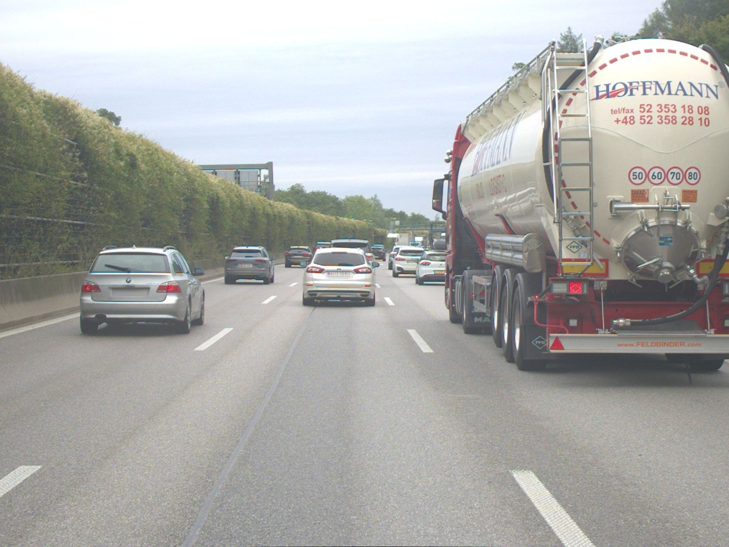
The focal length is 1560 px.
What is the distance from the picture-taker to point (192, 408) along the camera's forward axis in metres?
14.4

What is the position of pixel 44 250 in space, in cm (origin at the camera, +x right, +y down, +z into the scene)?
(-653, -46, 3180)

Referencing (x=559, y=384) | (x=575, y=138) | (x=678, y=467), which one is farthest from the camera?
(x=559, y=384)

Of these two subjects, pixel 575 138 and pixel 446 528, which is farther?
pixel 575 138

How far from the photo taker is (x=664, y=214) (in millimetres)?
15573

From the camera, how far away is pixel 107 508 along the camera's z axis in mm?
8979

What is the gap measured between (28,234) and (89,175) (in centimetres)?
787

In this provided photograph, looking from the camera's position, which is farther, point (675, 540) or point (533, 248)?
point (533, 248)

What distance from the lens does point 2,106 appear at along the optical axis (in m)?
29.2

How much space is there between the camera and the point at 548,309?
17596mm

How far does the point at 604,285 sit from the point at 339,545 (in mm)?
8514

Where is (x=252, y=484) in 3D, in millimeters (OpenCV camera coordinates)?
(-710, 1332, 9907)

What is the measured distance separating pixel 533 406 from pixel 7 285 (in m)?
15.4

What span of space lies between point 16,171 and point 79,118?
837 centimetres

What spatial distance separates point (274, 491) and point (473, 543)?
6.33ft

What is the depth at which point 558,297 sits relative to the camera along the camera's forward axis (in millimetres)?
17431

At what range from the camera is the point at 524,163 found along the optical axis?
1963 cm

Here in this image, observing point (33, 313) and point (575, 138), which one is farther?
point (33, 313)

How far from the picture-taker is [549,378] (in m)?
15.6

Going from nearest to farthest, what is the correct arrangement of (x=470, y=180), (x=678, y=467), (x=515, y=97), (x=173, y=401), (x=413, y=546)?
(x=413, y=546)
(x=678, y=467)
(x=173, y=401)
(x=515, y=97)
(x=470, y=180)

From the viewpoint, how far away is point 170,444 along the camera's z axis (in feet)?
38.9

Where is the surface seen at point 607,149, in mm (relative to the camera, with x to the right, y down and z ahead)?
(2439, -1240, 15682)

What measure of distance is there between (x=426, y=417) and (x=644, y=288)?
5.42m
